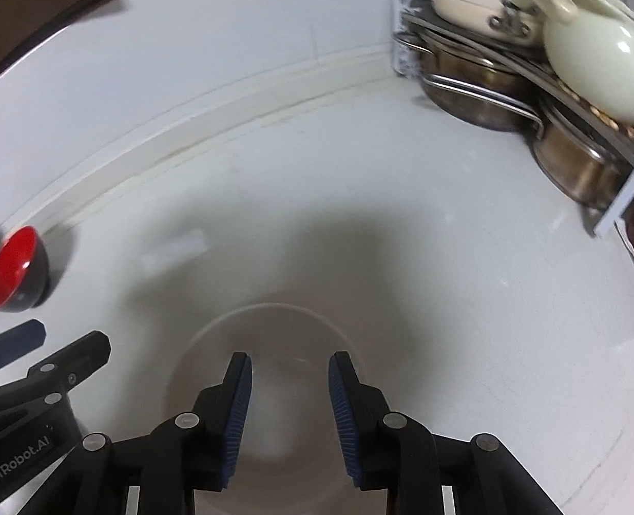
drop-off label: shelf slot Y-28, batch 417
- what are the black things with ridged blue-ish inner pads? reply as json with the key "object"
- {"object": "gripper fingers"}
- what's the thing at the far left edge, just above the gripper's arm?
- a small bowl
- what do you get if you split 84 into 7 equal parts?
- each part is 12.
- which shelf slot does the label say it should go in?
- it should go in shelf slot Y-28.
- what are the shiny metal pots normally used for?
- they're normally used for cooking food on a stove.
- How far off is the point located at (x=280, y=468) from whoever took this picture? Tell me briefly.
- 18.5 cm or so.
